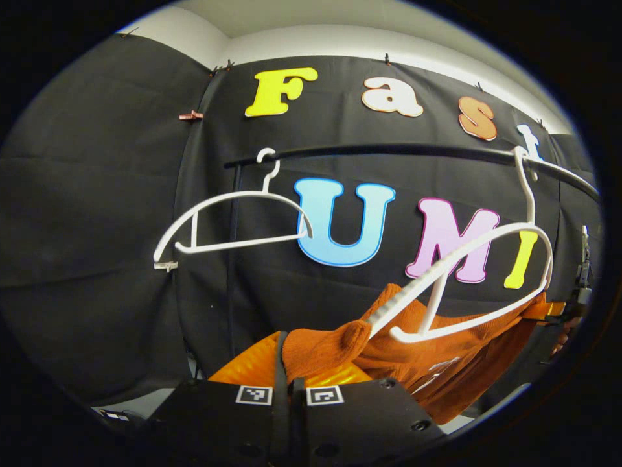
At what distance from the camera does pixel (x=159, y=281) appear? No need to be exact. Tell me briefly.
That's 72 cm.
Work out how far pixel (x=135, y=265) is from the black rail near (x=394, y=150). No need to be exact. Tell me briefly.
92 cm
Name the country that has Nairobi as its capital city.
Nairobi is the capital of Kenya.
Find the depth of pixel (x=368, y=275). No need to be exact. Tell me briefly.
65 cm or so.
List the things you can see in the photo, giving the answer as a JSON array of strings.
["white clothes hangers", "dark clothes rail", "orange garment", "colourful letters", "black cloth backdrop", "clips", "black gripper parts with square markers"]
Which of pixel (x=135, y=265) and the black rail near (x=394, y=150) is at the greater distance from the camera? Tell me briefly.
Pixel (x=135, y=265) sits farther back.
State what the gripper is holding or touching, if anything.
It appears to be holding the orange garment.
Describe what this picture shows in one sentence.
A fisheye view shows a gripper at an orange garment beneath white hangers on a dark rail, with colourful letters on a black cloth backdrop.
